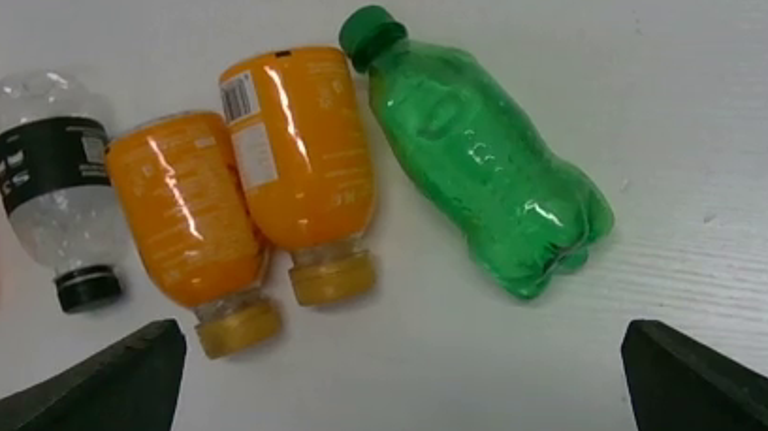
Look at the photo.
Estimate how far the dark label at <48, 155> lies from the binned orange bottle at <290, 104> in the physical scene. (Unit: cm) Leave out the unit.
15.6

How wide do my fingers need to spread to hold the binned orange bottle at <290, 104>, in cm? Leave out the unit.
5.9

Find the depth of the binned orange bottle at <290, 104>. (Unit: cm) Leave out the unit.
33.2

